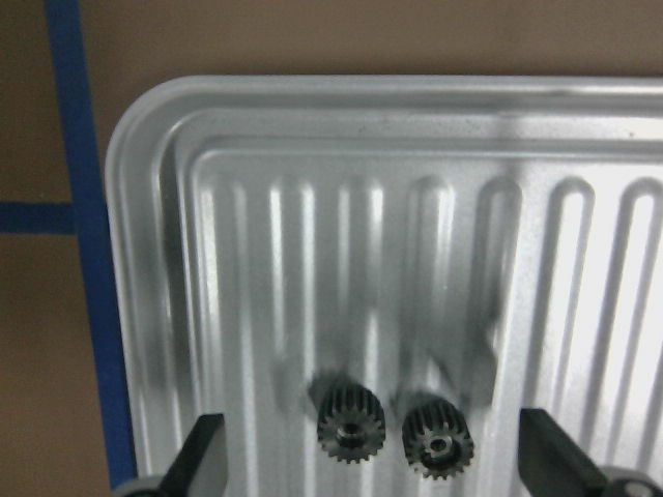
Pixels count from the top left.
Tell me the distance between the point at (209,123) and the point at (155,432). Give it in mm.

It comes to 104 mm.

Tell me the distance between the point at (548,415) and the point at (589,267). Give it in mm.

It comes to 47 mm.

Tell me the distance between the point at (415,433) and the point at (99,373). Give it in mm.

It comes to 109 mm.

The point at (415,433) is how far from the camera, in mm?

The point at (415,433) sits about 155 mm away.

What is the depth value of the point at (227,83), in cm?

About 12.8 cm.

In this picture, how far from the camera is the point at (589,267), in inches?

It's roughly 5.8 in from the lens.

